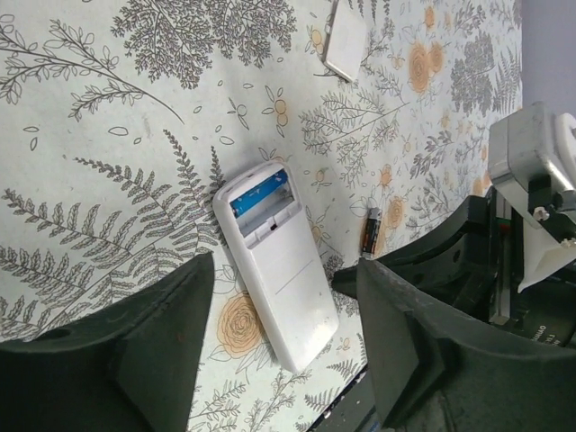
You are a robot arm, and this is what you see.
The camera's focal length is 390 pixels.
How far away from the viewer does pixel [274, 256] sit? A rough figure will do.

About 225 mm.

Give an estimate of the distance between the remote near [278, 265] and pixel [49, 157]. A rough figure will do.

Close to 126 mm.

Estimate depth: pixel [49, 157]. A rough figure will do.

The camera is 154 mm from pixel [49, 157].

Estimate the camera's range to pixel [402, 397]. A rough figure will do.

That's 91 mm.

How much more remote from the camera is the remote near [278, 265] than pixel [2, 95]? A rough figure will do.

Around 84 mm, I think.

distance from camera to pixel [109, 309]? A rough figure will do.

92 mm or so.

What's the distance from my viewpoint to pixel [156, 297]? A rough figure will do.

I'd say 98 mm.

